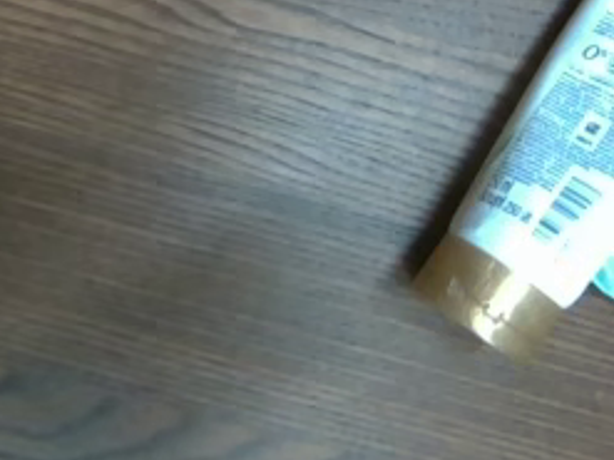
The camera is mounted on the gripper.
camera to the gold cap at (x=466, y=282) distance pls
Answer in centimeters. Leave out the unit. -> 27.8
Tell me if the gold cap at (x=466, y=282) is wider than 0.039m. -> no
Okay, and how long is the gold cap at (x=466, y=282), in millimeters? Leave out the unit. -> 47
